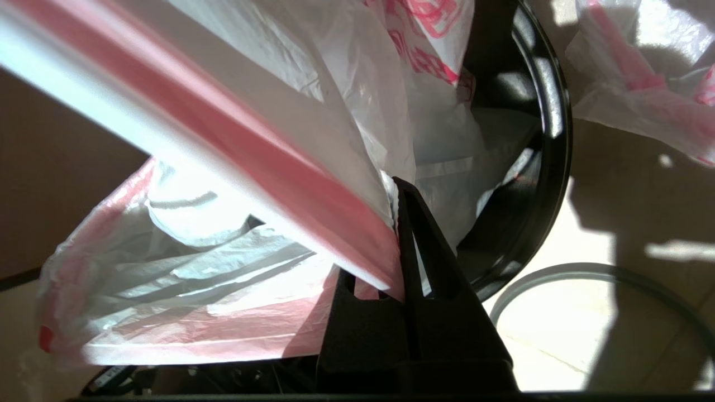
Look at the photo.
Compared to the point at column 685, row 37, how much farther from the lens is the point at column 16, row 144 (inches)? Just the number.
11.0
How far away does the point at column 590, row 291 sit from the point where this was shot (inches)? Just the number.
16.8
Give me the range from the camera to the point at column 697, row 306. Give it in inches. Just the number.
14.9
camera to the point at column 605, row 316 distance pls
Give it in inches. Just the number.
16.7
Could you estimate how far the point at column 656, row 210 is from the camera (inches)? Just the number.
14.8
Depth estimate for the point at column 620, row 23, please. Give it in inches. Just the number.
12.9
